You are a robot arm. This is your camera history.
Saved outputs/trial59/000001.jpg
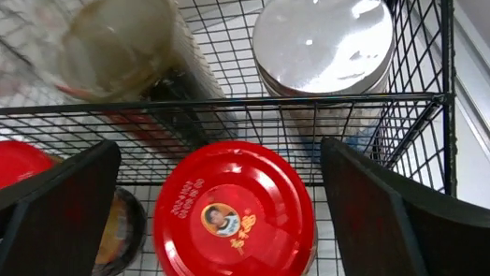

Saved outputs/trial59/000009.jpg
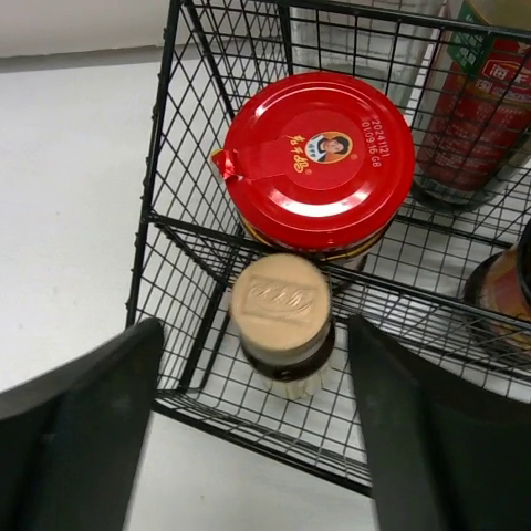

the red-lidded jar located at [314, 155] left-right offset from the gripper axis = 2.0 centimetres right
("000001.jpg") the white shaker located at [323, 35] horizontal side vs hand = Right
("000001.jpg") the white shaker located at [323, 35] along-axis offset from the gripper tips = 3.5 centimetres
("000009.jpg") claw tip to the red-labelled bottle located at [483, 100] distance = 11.7 centimetres
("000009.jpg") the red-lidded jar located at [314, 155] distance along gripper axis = 4.2 centimetres
